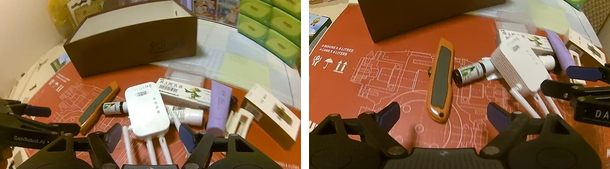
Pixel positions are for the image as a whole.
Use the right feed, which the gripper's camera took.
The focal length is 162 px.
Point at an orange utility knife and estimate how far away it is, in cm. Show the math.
Location: (440, 79)
Opposite edges: (429, 78), (451, 82)
Size in pixels = √((451 - 429)² + (82 - 78)²) = 22 px
True size ≈ 3.1 cm
Depth = focal length · true size / size in pixels = 162 · 3.1 / 22 = 22.8 cm
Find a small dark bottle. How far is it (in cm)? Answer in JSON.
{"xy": [470, 74], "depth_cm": 23.2}
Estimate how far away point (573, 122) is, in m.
0.207
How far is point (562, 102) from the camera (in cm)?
23.0
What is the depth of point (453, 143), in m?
0.195
